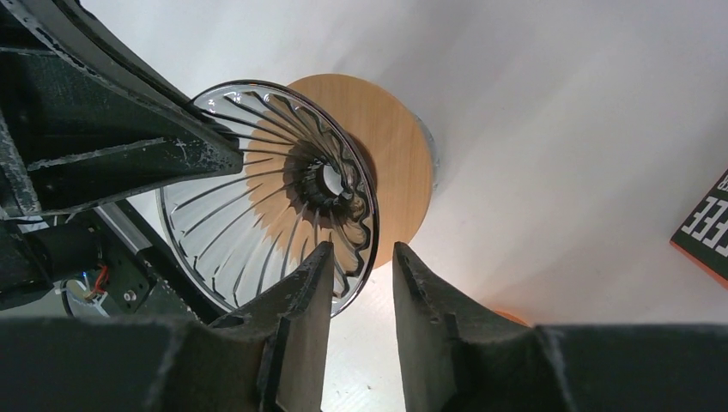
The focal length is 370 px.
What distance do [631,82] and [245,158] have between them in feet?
0.837

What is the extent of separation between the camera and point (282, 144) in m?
0.187

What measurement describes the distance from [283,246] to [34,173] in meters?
0.100

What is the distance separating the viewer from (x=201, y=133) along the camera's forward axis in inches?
6.12

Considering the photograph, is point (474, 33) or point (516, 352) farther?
point (474, 33)

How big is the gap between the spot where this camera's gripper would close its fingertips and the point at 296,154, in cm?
7.2

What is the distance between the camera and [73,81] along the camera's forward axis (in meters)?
0.120

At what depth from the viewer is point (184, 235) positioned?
0.586 ft

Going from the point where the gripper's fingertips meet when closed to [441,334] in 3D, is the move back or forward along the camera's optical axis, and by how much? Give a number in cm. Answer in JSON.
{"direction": "back", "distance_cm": 8.7}

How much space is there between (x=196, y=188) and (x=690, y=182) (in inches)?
12.21

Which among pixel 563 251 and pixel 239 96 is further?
pixel 563 251

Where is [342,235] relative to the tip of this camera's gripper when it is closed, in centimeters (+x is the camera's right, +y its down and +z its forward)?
(-1.0, -0.4, 1.5)

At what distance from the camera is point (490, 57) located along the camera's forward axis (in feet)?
0.898

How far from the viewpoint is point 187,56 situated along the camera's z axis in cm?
36.3

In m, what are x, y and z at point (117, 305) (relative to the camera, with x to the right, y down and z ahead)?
(-0.319, 0.126, 0.467)

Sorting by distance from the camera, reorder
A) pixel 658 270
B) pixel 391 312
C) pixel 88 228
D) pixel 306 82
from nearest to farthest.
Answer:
pixel 306 82, pixel 658 270, pixel 391 312, pixel 88 228

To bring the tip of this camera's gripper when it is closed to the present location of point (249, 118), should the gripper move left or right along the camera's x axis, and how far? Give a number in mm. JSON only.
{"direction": "left", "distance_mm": 50}

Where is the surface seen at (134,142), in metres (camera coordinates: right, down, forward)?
(-0.090, -0.025, 0.143)

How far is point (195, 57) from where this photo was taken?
360mm

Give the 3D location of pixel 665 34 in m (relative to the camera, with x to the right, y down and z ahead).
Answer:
(0.193, -0.111, 0.236)

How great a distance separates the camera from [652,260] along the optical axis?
265mm

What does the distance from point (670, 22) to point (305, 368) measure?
30.2cm

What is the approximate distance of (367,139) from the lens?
0.206 metres

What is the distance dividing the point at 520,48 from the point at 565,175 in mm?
98

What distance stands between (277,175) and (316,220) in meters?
0.033

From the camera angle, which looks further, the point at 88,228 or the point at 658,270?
the point at 88,228

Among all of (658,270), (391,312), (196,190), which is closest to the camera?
(196,190)
